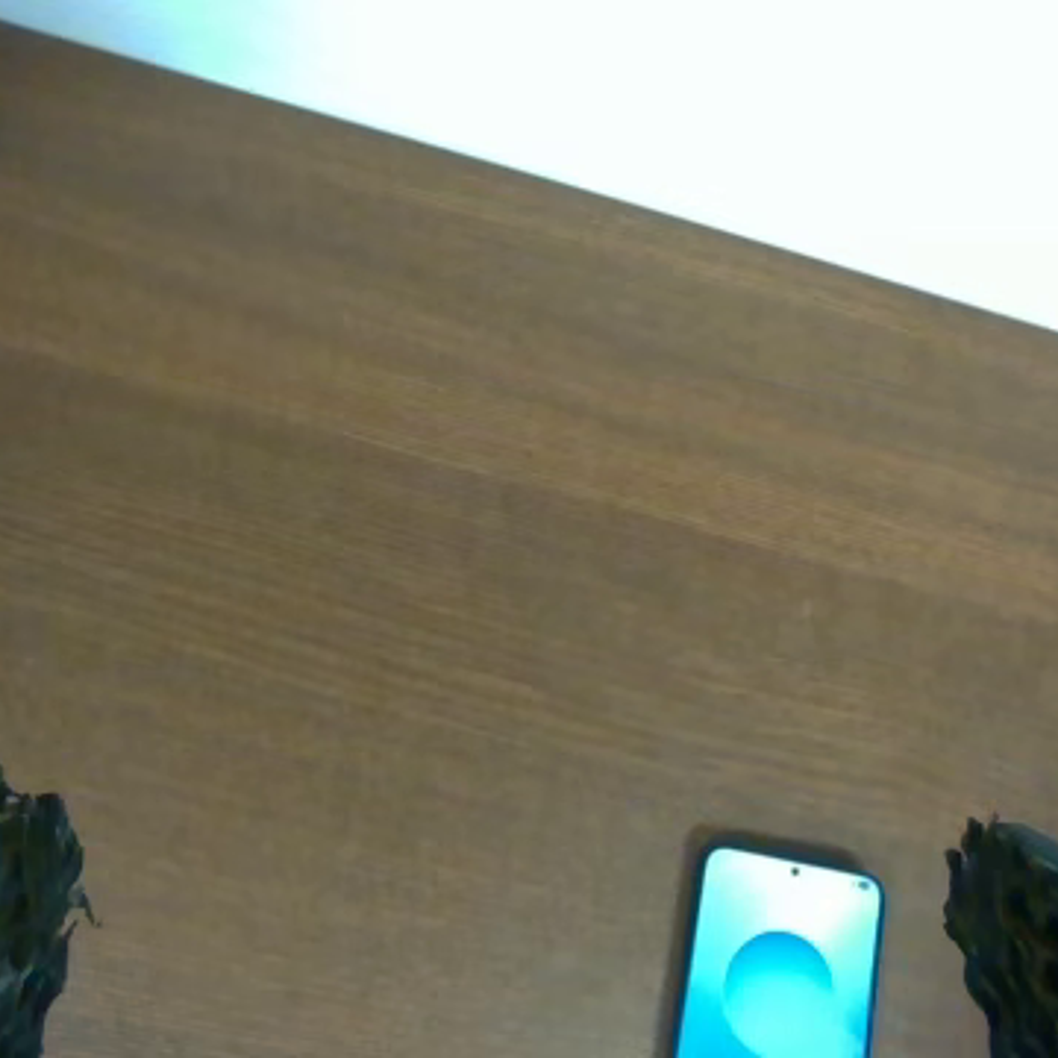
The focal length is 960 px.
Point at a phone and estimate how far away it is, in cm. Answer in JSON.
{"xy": [777, 974], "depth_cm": 36.5}
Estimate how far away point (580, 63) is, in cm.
37.7
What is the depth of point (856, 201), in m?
0.42
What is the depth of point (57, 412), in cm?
38.8
